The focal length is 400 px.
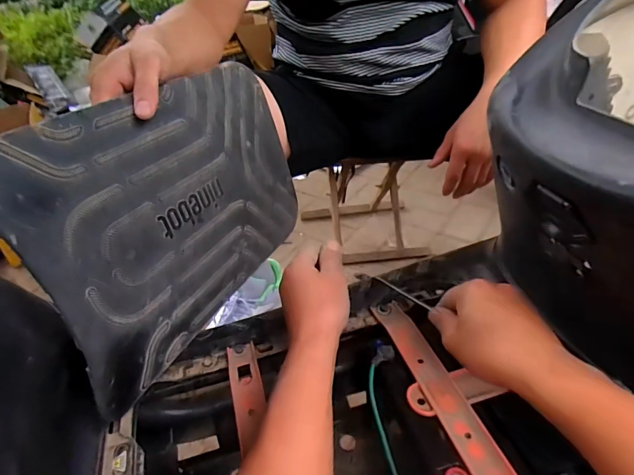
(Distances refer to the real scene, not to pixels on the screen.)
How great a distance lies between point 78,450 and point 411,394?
0.30 m

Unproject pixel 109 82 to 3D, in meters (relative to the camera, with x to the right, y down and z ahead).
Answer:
(-0.212, -0.159, 0.394)

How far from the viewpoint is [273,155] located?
0.59 meters

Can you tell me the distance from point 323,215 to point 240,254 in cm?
70.3

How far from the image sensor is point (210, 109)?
1.613ft

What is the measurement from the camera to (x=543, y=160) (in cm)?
27.1

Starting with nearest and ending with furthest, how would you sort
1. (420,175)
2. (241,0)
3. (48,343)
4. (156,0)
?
(48,343), (241,0), (420,175), (156,0)

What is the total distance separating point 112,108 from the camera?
38.0 centimetres

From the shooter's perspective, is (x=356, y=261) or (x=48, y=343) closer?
(x=48, y=343)

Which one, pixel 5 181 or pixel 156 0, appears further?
pixel 156 0

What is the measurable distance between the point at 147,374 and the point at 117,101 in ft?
0.91

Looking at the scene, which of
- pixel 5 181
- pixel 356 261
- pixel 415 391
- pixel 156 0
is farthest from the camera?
pixel 156 0

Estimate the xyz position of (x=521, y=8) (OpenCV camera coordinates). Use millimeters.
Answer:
(349, -396, 742)

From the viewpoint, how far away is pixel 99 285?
0.35 metres

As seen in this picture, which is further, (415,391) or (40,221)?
(415,391)

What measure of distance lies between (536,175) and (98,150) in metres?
0.36

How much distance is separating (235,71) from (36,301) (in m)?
0.37

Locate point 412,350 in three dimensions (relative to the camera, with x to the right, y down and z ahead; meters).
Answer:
(0.097, 0.118, 0.433)

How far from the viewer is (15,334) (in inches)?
11.67

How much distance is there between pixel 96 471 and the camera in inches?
13.53

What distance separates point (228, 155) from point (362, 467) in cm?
42.9

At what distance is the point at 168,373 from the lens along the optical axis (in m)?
0.44

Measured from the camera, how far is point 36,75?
1524 mm
